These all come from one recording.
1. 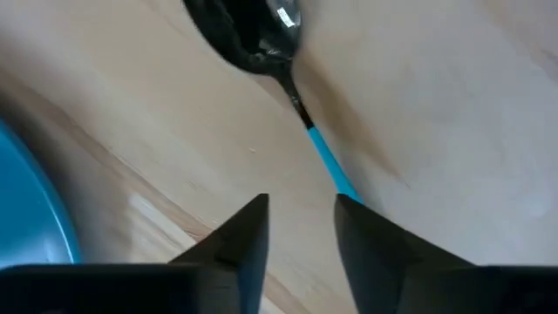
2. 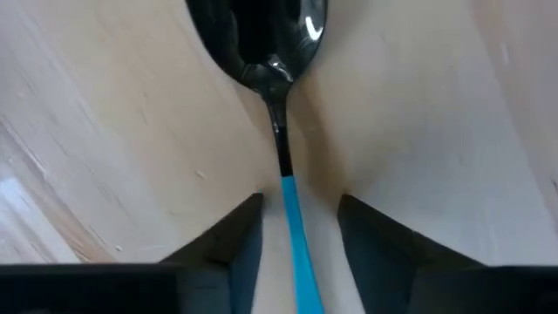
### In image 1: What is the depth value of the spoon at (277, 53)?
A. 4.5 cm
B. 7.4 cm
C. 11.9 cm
C

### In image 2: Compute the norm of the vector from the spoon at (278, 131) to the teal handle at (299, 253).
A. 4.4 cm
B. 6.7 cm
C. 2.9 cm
A

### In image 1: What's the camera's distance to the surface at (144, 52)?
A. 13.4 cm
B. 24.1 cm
A

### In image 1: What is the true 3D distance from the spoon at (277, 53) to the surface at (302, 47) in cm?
1.3 cm

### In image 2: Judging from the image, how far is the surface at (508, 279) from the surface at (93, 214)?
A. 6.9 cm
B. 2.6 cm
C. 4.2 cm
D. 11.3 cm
D

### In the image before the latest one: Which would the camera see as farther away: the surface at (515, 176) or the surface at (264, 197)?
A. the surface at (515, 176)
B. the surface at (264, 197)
A

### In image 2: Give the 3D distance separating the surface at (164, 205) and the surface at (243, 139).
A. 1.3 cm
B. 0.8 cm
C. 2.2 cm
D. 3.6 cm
D

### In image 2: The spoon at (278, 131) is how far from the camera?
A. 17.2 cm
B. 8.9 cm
B

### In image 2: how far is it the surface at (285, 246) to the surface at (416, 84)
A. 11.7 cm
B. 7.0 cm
B

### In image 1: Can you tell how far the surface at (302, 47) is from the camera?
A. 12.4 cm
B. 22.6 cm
A

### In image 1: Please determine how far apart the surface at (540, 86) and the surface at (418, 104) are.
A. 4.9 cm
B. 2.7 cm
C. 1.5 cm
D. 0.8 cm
A

